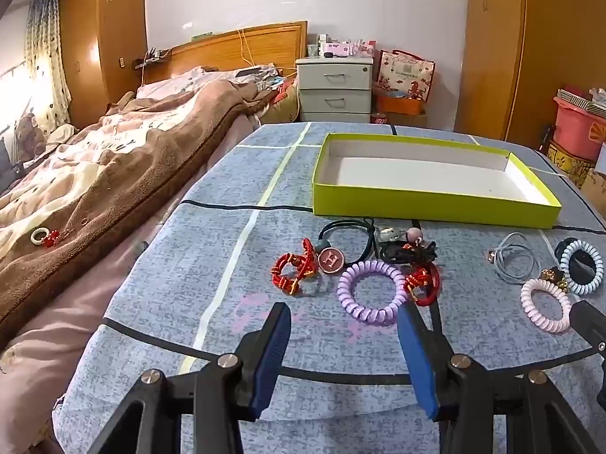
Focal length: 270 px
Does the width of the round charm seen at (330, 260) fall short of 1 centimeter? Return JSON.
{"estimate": false}
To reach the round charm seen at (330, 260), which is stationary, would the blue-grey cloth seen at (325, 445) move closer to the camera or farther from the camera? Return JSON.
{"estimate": "farther"}
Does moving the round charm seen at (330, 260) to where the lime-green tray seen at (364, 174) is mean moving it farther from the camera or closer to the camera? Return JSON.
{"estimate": "farther"}
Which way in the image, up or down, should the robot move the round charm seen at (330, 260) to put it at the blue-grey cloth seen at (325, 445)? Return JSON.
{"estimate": "down"}
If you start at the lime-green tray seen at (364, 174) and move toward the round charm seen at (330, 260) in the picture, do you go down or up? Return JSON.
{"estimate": "down"}
